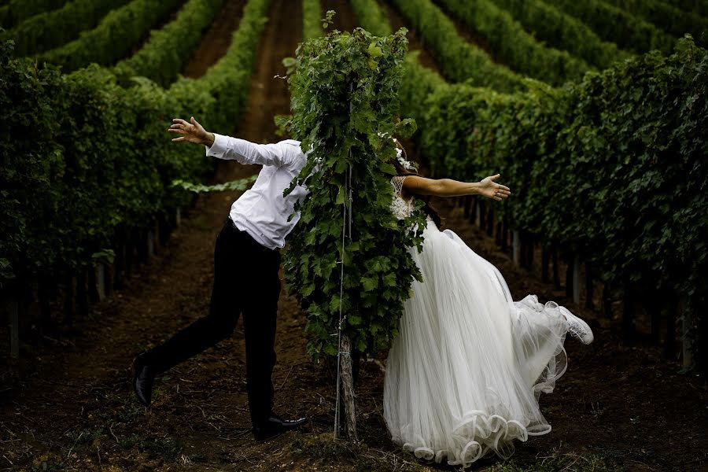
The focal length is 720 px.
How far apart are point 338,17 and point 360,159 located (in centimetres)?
5100

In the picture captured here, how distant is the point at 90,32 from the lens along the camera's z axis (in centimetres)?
3697

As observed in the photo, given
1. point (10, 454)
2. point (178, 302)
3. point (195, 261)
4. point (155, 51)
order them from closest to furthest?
point (10, 454)
point (178, 302)
point (195, 261)
point (155, 51)

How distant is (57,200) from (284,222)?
11.3ft

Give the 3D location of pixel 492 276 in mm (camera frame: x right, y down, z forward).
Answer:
(970, 285, 5035)

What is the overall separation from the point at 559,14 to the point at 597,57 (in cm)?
713

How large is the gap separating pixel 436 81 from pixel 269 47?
87.4 ft

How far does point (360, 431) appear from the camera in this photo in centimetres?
491

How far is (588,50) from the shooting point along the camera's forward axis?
37312 millimetres

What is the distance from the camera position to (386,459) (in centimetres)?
422

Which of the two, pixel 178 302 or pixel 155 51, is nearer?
pixel 178 302

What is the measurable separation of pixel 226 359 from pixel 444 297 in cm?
327

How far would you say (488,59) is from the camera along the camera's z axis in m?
33.5

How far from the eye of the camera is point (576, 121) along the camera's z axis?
8.30 meters

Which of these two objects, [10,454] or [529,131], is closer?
[10,454]

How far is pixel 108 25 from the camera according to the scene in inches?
1535

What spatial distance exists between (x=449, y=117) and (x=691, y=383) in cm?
977

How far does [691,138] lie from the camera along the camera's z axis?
5809 mm

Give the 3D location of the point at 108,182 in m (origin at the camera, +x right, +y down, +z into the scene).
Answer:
(-3.02, -0.65, 8.83)

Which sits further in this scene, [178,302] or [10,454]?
[178,302]

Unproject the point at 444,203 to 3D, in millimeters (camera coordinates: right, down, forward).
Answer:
(2088, -757, 16609)

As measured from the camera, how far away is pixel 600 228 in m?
7.58

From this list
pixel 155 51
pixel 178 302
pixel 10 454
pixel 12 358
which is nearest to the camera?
pixel 10 454
